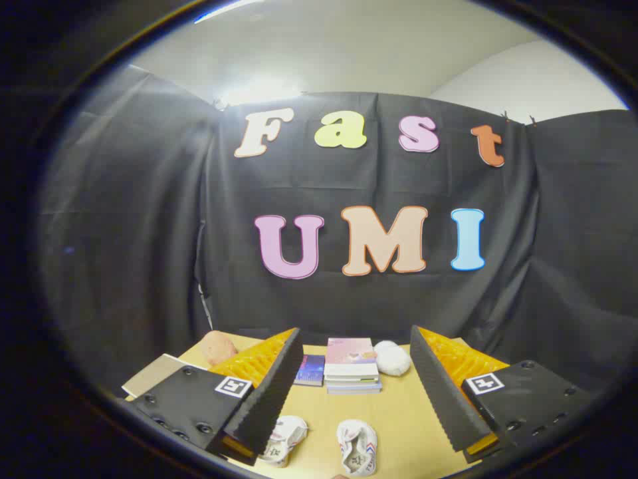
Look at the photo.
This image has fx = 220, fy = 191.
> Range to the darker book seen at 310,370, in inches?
about 23.3 in
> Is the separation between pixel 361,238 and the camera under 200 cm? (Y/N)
Y
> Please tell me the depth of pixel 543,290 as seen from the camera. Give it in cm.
about 57.8 cm
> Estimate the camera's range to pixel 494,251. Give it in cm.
about 76.4 cm
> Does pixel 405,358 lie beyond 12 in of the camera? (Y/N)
Y
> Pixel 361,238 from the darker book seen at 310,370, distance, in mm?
about 615 mm
